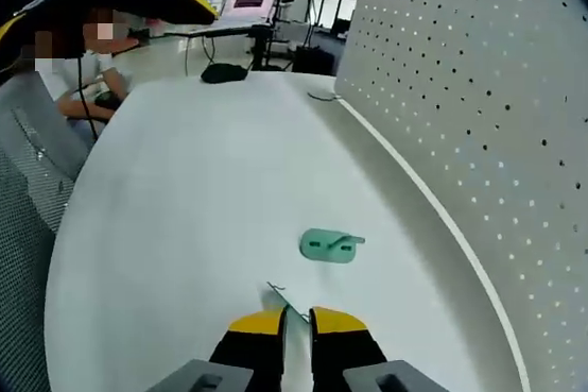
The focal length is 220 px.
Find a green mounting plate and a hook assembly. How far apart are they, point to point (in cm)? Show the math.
Green mounting plate: at (329, 245), depth ≈ 17.2 cm
Hook assembly: at (278, 295), depth ≈ 14.6 cm
Offset in the image plane ≈ 4.9 cm
Depth offset = 17.2 - 14.6 = 2.6 cm
Straight-line distance = sqrt(offset in the image plane^2 + depth offset^2) = sqrt(4.9^2 + 2.6^2) = 5.5 cm
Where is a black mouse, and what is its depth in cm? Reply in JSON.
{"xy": [222, 72], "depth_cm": 38.3}
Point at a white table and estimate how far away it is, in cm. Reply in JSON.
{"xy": [188, 207], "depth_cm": 18.1}
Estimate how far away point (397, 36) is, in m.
0.228
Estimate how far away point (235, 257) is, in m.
0.159
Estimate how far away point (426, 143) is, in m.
0.240
